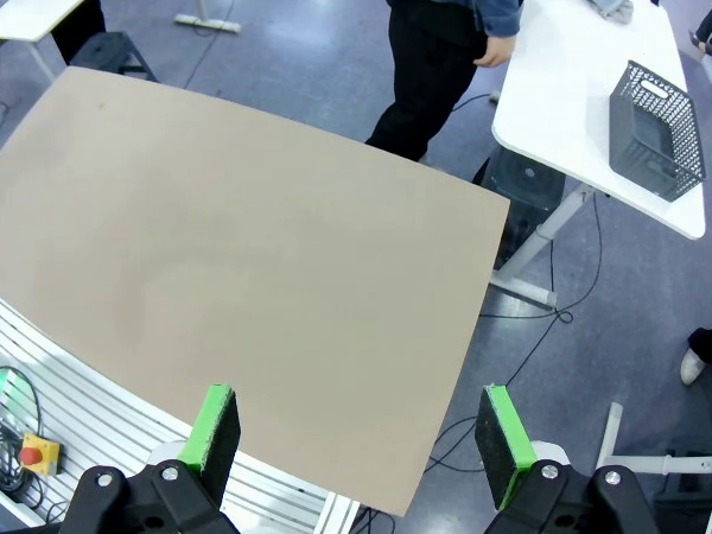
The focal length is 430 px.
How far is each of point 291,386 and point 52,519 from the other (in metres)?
0.662

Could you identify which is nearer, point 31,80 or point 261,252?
point 261,252

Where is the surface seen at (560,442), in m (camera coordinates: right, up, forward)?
(0.796, -0.679, 1.443)

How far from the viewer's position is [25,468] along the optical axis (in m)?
0.657

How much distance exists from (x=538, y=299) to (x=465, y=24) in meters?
1.144

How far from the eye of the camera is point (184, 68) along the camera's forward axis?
2065mm

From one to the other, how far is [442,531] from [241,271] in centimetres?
123.4

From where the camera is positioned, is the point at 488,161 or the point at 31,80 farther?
the point at 31,80

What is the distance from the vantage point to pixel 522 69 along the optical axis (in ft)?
3.056

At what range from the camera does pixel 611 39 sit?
3.370ft

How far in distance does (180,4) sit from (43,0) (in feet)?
4.650

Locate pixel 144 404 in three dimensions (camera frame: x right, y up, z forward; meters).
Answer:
(-0.421, -0.270, 0.751)

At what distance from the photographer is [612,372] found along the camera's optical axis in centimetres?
154.0

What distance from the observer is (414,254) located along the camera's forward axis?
2.415ft

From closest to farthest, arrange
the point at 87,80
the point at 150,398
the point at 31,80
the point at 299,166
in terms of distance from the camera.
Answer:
the point at 150,398 < the point at 299,166 < the point at 87,80 < the point at 31,80

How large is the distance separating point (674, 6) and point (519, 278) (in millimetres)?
2972

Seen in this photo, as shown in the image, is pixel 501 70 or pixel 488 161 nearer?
pixel 488 161

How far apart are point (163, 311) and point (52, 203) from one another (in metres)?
0.393

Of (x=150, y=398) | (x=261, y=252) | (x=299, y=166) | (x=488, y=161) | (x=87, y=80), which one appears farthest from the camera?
(x=488, y=161)

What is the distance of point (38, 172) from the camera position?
78.5 cm

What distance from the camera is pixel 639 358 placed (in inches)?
61.22

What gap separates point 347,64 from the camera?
2.082 metres

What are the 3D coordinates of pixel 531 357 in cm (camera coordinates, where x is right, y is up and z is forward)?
(68.7, -35.5, 156.7)
